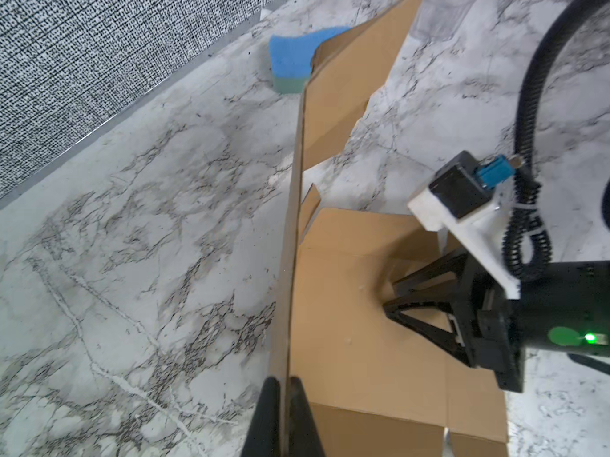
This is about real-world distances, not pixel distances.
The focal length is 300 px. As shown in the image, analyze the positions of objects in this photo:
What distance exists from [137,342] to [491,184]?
1.148 feet

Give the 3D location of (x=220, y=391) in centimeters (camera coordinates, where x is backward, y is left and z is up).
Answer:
(-29.6, 8.6, -15.4)

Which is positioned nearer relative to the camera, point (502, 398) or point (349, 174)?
point (502, 398)

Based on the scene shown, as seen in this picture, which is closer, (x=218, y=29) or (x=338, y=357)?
(x=338, y=357)

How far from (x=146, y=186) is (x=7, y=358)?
234 mm

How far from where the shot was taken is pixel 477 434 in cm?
26.0

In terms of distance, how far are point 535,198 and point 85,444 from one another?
43.2cm

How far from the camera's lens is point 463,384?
274 millimetres

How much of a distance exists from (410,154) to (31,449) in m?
0.503

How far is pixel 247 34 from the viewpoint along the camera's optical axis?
422 mm

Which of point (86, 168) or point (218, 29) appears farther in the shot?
point (218, 29)

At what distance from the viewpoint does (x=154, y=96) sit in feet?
1.309

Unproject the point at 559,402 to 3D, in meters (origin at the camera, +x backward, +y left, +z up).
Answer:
(-0.293, -0.228, -0.147)

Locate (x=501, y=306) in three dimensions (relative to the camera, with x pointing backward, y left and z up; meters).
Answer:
(-0.204, -0.125, -0.046)

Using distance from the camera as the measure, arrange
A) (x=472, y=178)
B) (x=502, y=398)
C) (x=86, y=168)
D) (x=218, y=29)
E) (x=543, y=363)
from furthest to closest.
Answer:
(x=218, y=29) → (x=86, y=168) → (x=543, y=363) → (x=502, y=398) → (x=472, y=178)

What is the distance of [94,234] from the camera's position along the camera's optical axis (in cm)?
34.4

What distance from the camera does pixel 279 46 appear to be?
0.373m

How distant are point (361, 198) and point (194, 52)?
327mm

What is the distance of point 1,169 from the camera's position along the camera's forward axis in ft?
1.184

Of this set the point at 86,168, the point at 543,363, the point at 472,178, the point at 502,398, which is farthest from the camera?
the point at 86,168

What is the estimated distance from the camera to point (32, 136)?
0.362m

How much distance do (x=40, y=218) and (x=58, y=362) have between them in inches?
6.69

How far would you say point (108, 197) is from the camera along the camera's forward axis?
0.358 m
